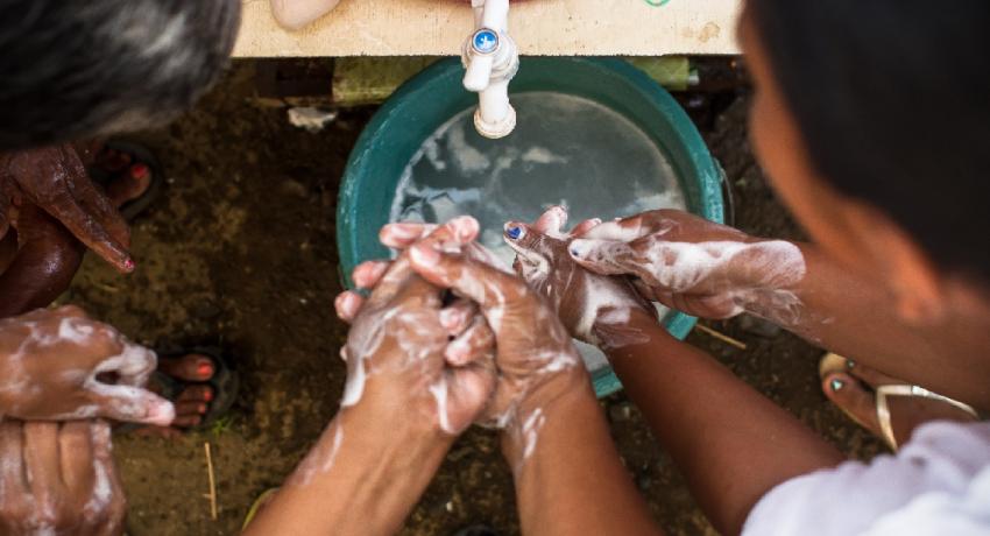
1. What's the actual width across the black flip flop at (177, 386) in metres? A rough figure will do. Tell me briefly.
I'd put it at 0.09 m.
